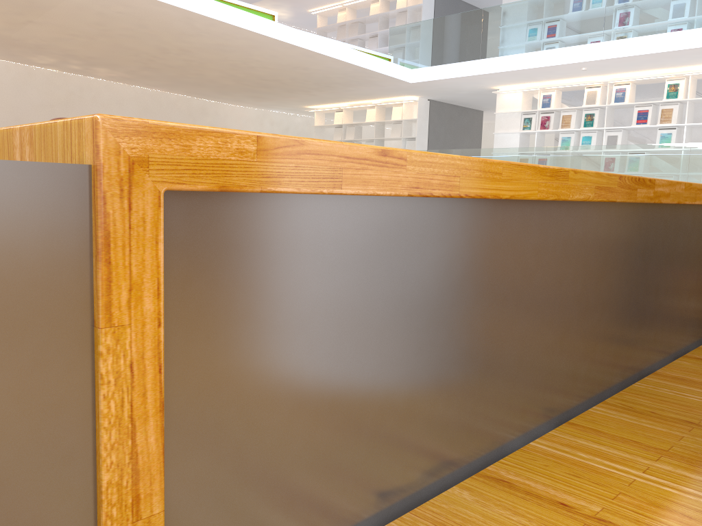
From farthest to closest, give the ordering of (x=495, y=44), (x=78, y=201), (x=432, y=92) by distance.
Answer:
1. (x=432, y=92)
2. (x=495, y=44)
3. (x=78, y=201)

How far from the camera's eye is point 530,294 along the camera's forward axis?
886mm

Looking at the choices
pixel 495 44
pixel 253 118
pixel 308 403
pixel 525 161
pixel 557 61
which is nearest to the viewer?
pixel 308 403

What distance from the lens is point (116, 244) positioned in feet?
1.37

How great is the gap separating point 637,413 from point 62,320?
38.1 inches

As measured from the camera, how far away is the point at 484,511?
708mm

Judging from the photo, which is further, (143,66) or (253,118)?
(253,118)

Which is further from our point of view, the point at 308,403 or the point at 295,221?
the point at 308,403

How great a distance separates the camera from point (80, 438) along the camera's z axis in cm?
42

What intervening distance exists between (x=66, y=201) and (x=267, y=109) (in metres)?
13.9

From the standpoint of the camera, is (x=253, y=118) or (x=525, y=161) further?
(x=253, y=118)

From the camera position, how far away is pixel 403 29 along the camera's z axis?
33.0 ft

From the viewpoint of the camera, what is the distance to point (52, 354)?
40 centimetres

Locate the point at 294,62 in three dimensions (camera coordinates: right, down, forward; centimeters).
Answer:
(-86, -305, 925)

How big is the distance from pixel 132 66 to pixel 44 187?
35.7 feet

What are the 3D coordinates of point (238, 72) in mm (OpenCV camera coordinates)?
(-1877, -3198, 10182)

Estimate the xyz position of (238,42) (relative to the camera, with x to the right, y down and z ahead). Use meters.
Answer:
(-1.56, -3.06, 8.42)

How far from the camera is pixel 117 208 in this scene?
16.4 inches

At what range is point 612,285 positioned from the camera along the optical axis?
3.65ft

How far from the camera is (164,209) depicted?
452 millimetres

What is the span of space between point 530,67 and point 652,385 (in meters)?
8.03

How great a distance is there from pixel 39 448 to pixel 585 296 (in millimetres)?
870

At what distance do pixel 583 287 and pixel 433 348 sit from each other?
1.38 feet
